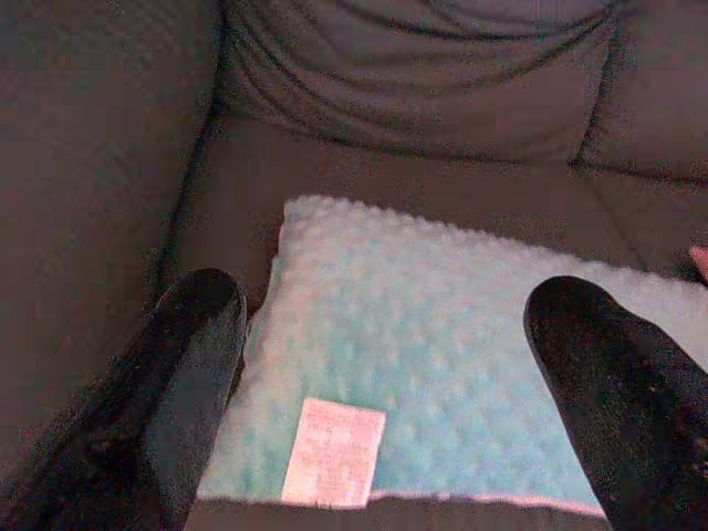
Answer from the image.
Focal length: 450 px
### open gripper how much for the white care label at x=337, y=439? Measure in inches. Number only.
1.8

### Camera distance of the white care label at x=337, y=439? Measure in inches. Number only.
9.9

